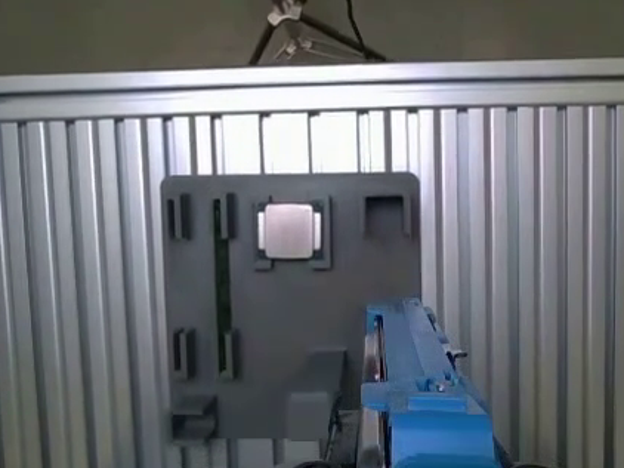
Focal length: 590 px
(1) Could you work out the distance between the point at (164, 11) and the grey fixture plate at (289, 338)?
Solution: 106.5cm.
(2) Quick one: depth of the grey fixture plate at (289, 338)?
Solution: 47.2cm.
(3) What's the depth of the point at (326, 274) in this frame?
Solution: 46.7cm.
